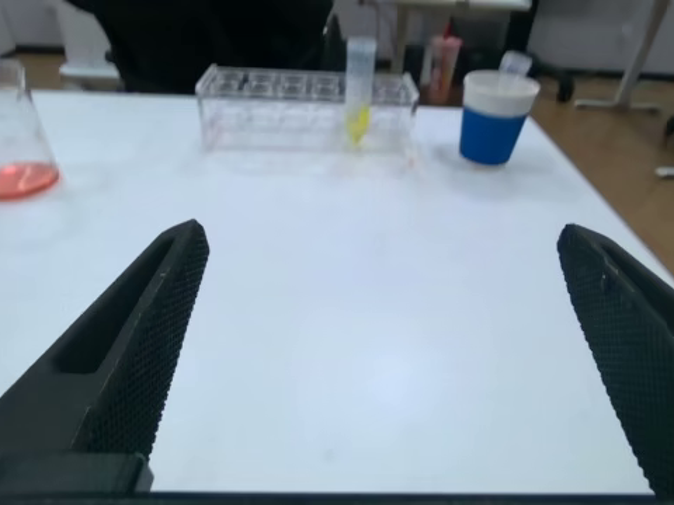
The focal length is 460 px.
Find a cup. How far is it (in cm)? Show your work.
Position in the image: (500, 93)
Edges: (486, 163), (504, 73)
Apparent size = sqrt((504 - 486)^2 + (163 - 73)^2) = 92 px
Real size ≈ 10.1 cm
Depth = focal length * real size / apparent size = 460 * 10.1 / 92 = 50.5 cm
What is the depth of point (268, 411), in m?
0.268
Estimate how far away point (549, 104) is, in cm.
284.2
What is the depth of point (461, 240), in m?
0.412
